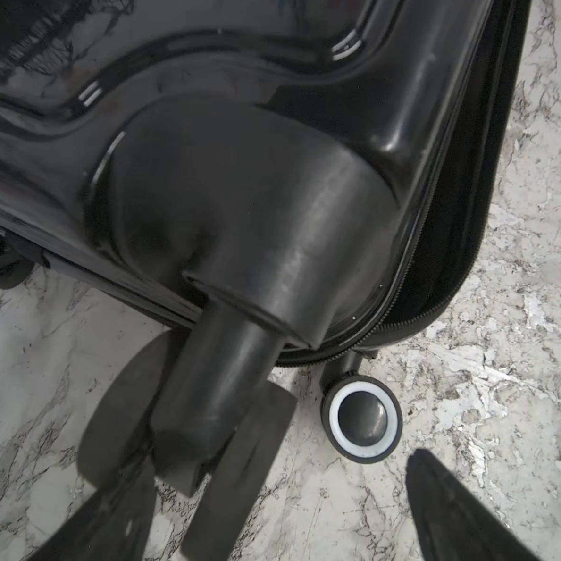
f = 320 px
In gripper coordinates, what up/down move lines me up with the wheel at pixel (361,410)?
Down: 3.7 in.
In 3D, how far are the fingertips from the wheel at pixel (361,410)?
6.1 in.
